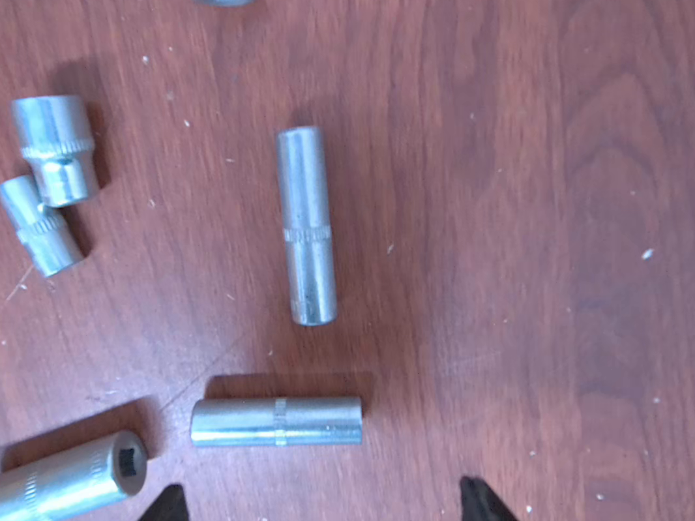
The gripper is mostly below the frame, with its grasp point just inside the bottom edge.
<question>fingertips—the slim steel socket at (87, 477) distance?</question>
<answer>6.7 centimetres</answer>
